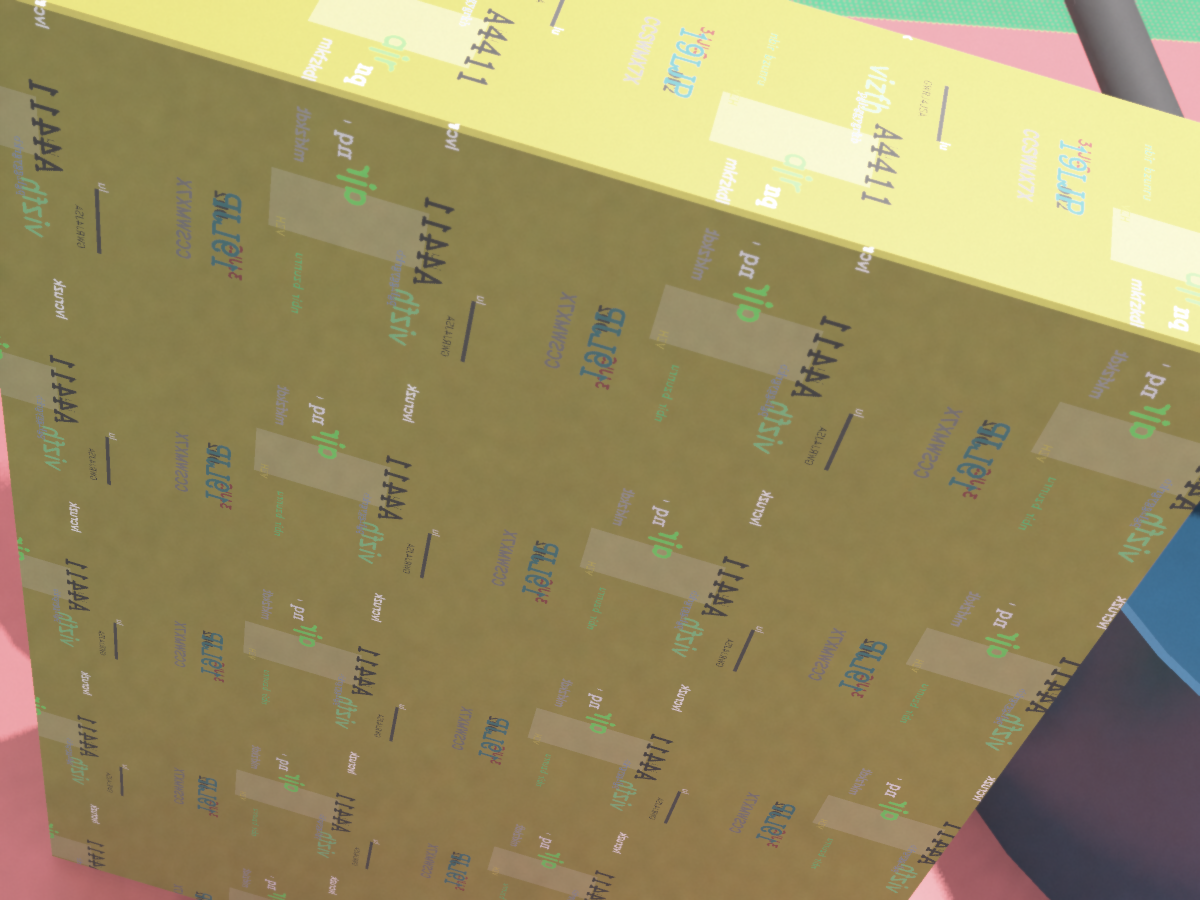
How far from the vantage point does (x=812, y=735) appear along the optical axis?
36.4 cm

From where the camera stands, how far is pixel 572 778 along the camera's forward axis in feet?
1.302

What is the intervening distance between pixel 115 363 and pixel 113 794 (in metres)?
0.168

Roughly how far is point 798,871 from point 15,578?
26.8 cm

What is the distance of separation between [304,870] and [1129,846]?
9.01 inches

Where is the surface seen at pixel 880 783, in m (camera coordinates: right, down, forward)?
(0.059, 0.070, 0.371)

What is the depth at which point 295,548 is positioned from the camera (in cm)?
35.5

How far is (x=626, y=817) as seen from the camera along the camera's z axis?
0.404 m

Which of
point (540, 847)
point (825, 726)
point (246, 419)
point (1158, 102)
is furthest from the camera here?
point (1158, 102)

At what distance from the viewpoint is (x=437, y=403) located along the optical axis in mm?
314

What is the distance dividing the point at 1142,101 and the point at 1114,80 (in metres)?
0.014

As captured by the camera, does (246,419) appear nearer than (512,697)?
Yes

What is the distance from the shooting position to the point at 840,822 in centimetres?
38.6

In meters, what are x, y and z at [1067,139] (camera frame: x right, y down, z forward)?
(0.077, -0.051, 0.292)

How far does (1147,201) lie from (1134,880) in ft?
0.923

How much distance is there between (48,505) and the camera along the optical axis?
0.364 metres

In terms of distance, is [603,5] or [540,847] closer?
[603,5]

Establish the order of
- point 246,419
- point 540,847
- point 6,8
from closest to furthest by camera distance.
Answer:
point 6,8
point 246,419
point 540,847

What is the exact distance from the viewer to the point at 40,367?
0.331m

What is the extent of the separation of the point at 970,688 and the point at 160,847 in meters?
0.235

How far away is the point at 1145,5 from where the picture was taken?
248.1 cm

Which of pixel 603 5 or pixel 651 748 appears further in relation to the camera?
pixel 651 748

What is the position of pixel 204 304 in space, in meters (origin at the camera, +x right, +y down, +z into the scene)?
(-0.069, -0.025, 0.308)
